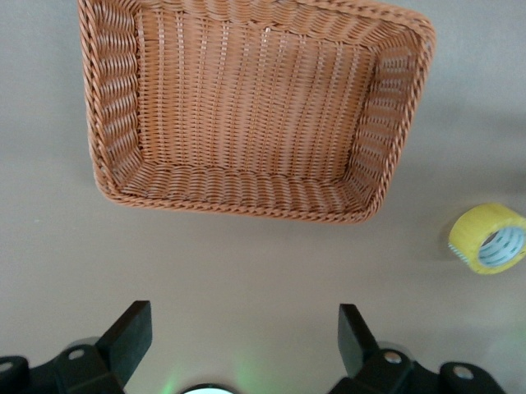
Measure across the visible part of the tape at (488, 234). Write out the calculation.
Actual size ~ 11.7 cm
Edge pixels: (487, 203), (487, 273)
Apparent size = 273 - 203 = 70 px
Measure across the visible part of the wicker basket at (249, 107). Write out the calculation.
Actual size ~ 34.3 cm
Edge pixels: (87, 111), (414, 111)
Apparent size = 414 - 87 = 327 px
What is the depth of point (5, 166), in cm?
38.4
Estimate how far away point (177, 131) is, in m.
0.39
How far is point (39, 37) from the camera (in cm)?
33.0
